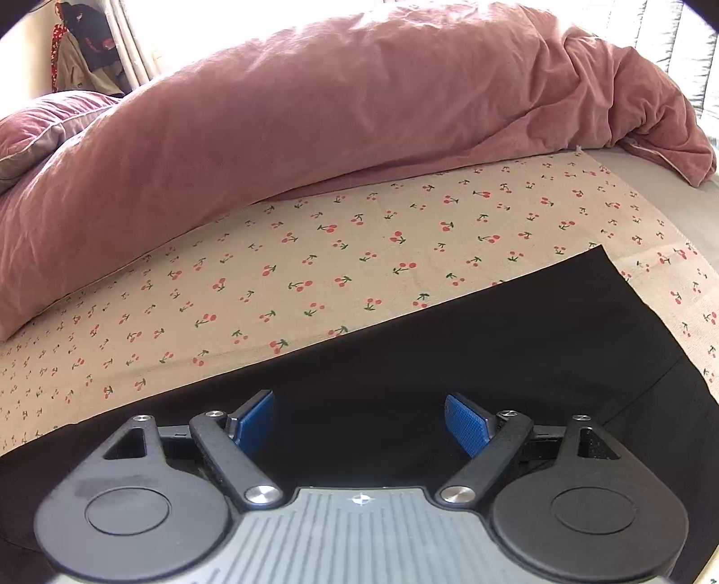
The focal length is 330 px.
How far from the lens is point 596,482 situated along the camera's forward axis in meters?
0.051

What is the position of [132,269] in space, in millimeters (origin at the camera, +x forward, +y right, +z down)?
(324, -273, -54)

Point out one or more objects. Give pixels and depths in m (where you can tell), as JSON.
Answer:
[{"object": "grey quilted cover", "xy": [674, 40]}, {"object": "pants", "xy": [472, 346], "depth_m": 0.194}]

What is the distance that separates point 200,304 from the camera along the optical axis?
0.262m

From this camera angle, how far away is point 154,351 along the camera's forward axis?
23.5 centimetres

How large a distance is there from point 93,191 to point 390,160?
32.7cm

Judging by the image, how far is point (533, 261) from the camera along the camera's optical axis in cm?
23.8

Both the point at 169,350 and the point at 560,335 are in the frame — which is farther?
the point at 169,350

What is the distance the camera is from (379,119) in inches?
11.74

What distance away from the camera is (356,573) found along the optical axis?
0.121 feet

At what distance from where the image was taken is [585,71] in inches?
11.18

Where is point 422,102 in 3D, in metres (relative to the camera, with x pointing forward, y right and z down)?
(0.297, 0.062, -0.224)

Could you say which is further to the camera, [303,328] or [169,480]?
[303,328]

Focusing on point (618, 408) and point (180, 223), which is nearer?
point (618, 408)

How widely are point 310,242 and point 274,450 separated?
0.187 m

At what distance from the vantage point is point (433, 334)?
0.672ft

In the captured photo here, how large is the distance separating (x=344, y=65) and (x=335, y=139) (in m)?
0.084

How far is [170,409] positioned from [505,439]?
192mm
